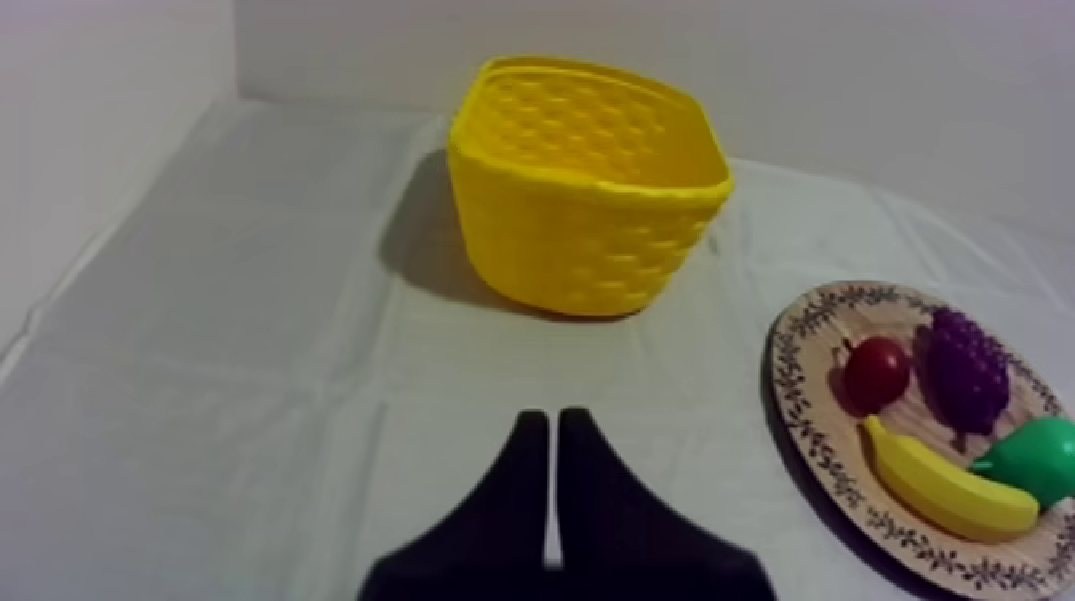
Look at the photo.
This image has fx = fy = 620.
1. Is the yellow basket at (551, 230) more than 0.098 metres wide, edge to edge? Return a boolean.
True
